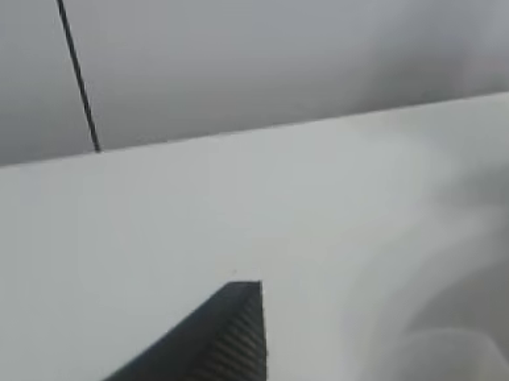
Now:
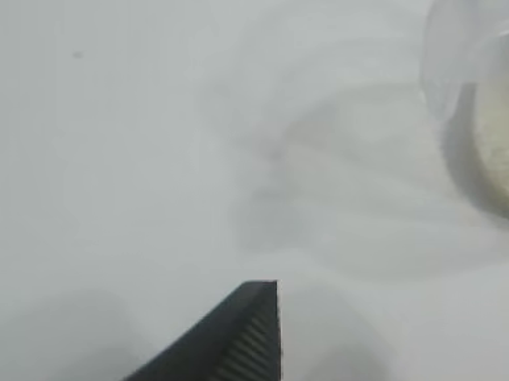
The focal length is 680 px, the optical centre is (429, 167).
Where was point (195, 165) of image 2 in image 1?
out of view
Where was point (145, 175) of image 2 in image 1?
out of view
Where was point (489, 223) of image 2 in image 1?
out of view
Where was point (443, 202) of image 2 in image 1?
out of view
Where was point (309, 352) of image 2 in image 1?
out of view
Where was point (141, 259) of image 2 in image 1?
out of view
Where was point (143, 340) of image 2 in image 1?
out of view
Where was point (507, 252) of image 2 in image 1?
out of view
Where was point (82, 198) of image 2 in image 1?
out of view
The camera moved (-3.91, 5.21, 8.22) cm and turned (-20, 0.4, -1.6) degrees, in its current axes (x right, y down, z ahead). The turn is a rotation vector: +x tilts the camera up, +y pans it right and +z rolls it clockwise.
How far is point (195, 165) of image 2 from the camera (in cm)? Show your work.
Match in image 1: out of view, so can't triangulate
Estimated depth: about 20.5 cm
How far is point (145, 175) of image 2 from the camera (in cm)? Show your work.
Match in image 1: out of view, so can't triangulate
Estimated depth: about 20.2 cm
